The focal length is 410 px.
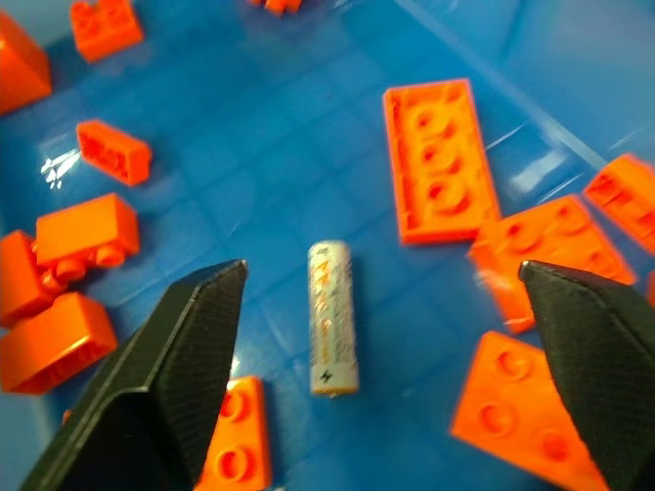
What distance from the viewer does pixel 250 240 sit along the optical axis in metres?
0.150

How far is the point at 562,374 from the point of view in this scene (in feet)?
0.282

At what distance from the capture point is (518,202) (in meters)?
0.141

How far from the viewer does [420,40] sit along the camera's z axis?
18.1cm

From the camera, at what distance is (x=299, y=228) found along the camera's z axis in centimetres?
14.9

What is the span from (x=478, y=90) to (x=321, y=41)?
77 mm

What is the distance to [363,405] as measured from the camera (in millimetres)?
121

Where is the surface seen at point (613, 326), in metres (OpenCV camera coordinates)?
(0.051, 0.014, 0.070)

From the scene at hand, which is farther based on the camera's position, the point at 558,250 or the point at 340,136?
the point at 340,136

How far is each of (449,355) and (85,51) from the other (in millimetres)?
223

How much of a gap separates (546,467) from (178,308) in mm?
101

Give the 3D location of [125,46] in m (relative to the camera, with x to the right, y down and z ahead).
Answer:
(-0.104, -0.104, 0.210)

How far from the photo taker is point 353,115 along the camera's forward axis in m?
0.169

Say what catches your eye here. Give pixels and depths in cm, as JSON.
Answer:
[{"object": "battery", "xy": [332, 318], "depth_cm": 12.6}]

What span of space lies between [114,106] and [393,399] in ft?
0.589

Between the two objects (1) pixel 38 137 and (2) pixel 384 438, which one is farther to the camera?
(1) pixel 38 137

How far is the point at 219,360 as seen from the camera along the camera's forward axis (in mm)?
82

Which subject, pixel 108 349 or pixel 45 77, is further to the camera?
pixel 45 77
